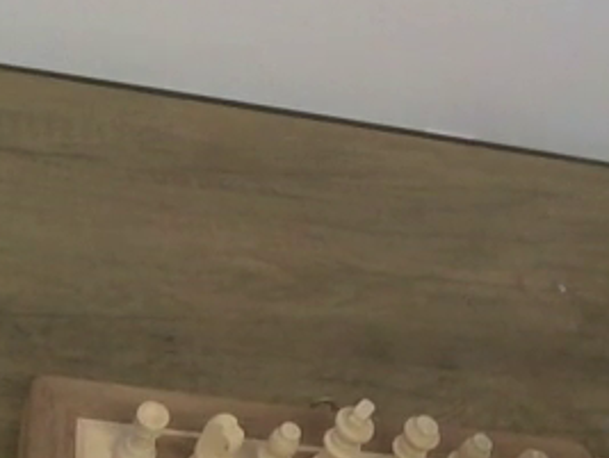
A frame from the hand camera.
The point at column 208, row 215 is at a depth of 55.6 cm.
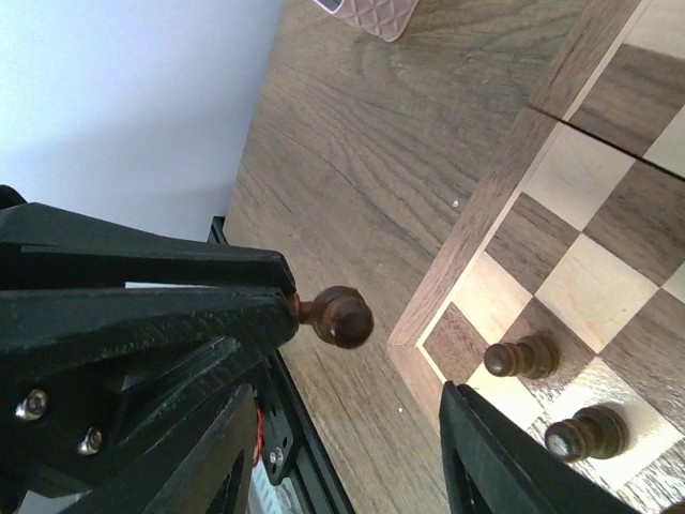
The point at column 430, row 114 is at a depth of 25.7 cm.
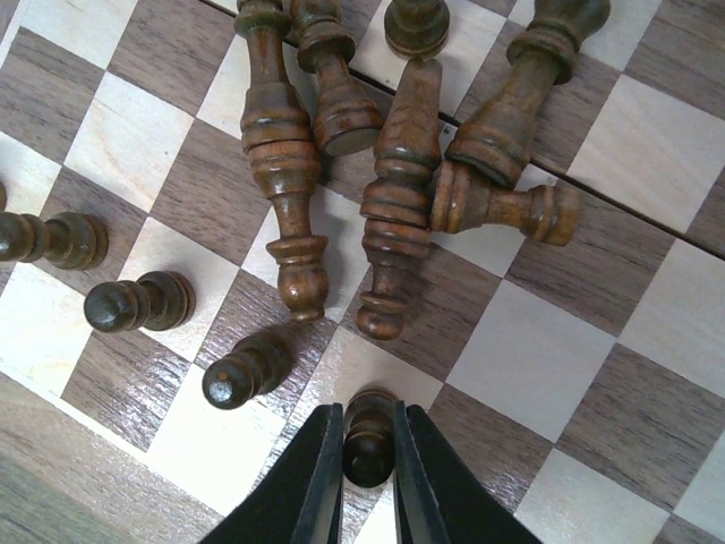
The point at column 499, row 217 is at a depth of 9.8 cm.
